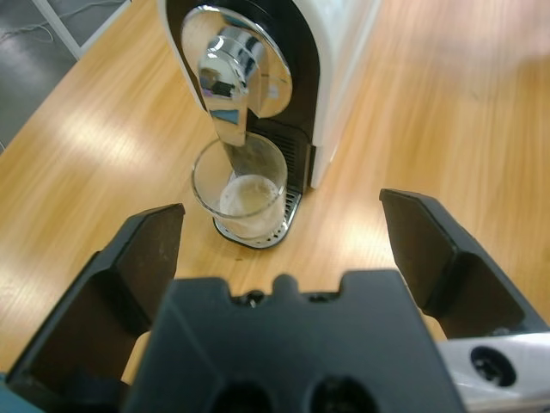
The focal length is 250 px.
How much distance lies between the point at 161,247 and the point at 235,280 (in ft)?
0.60

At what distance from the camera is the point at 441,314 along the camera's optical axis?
85mm

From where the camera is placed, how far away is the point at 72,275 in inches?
11.03

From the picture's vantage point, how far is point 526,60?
365 mm

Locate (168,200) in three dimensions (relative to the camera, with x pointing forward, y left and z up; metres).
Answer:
(0.307, 0.135, 0.027)

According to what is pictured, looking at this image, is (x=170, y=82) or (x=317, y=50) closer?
(x=317, y=50)

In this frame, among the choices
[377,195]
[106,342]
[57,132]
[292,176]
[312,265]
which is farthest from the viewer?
[57,132]

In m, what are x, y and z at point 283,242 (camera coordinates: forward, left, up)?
(0.286, -0.003, -0.021)

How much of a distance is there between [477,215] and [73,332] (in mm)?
359

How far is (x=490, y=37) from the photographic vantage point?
0.38m

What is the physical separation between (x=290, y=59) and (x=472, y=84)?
1.172 ft

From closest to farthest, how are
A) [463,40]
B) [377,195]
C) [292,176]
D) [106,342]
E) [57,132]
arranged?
[106,342], [292,176], [377,195], [57,132], [463,40]

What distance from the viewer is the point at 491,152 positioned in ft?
1.03

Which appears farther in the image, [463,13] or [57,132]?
[463,13]

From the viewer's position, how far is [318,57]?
13.0 centimetres

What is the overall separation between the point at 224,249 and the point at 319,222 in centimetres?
11.2

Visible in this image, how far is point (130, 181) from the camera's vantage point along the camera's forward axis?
31.7cm

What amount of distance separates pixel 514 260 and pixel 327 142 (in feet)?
0.79

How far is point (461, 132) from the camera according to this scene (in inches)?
12.84

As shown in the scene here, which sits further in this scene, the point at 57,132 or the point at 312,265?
the point at 57,132

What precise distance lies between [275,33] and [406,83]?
0.31 m

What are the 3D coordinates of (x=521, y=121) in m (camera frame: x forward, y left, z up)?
(0.329, -0.317, 0.134)

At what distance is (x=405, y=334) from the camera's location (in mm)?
46
